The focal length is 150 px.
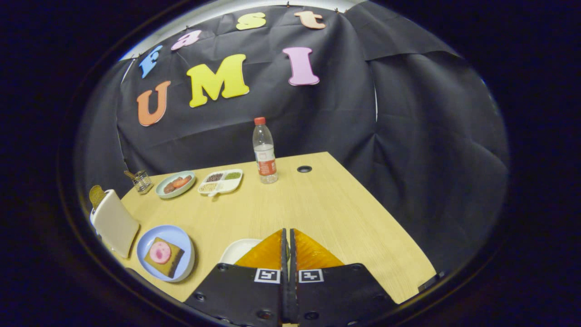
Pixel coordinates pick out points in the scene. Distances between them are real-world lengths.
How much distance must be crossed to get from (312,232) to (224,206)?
25.9 centimetres

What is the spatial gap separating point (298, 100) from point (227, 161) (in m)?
0.55

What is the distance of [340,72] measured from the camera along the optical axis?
62.2 centimetres

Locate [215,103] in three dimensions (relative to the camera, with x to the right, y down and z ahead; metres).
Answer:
(-0.426, -0.393, 0.628)

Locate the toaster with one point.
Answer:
(114, 221)

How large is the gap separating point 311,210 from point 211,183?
367mm

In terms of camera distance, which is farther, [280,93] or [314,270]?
[280,93]

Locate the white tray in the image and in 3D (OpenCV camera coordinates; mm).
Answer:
(238, 249), at (-113, 189, 234)

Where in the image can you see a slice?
[96,195]

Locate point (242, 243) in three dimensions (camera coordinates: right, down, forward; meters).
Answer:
(-0.108, 0.179, 0.246)

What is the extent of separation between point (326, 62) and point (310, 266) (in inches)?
36.53

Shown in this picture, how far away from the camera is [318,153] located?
70.0 cm

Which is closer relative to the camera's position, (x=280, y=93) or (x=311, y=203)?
(x=311, y=203)

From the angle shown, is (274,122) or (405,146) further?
(274,122)

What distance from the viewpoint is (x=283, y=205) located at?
0.38 m

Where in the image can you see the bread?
[166,266]

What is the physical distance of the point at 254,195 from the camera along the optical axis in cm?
42.4

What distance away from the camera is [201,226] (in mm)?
293

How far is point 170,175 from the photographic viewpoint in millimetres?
516

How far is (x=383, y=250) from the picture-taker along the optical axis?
19.2 centimetres

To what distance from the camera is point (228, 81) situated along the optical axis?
1.936 ft
